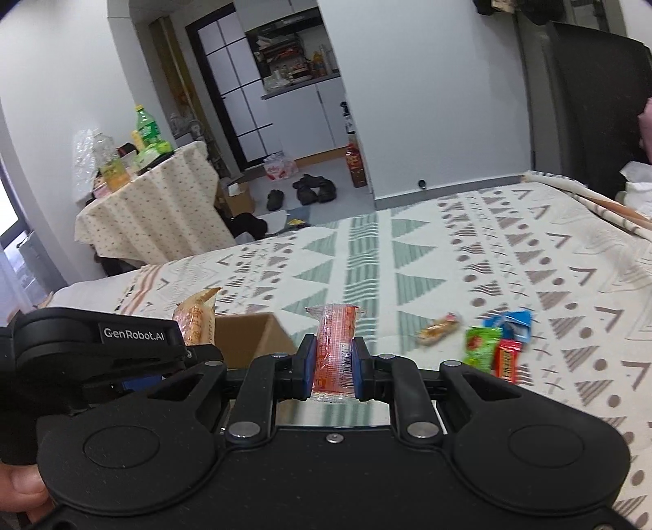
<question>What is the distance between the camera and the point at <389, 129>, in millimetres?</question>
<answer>Looks like 1361 millimetres.</answer>
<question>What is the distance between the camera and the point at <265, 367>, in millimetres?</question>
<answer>Looks like 88 millimetres.</answer>
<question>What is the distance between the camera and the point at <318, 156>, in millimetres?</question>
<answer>Looks like 2657 millimetres.</answer>
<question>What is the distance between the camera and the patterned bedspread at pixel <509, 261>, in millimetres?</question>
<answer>Looks like 392 millimetres.</answer>
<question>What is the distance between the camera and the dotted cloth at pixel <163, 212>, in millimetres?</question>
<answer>Looks like 850 millimetres.</answer>
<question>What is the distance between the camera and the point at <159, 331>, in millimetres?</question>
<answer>Looks like 123 millimetres.</answer>
